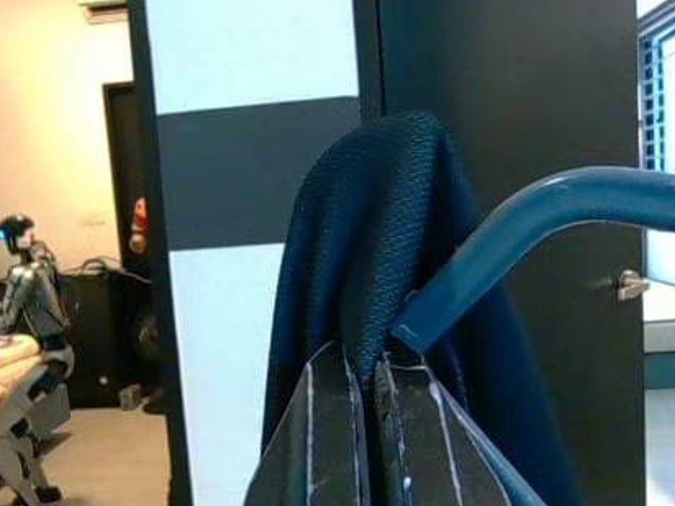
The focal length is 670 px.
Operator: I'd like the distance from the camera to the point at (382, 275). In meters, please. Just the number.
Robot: 0.103
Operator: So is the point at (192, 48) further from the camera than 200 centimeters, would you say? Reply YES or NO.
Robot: NO
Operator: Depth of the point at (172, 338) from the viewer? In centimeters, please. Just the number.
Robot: 100.8
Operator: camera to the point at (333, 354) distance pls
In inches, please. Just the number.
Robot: 3.8
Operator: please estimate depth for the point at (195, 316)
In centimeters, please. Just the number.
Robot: 99.4
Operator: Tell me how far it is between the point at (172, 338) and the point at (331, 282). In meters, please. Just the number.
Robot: 0.942
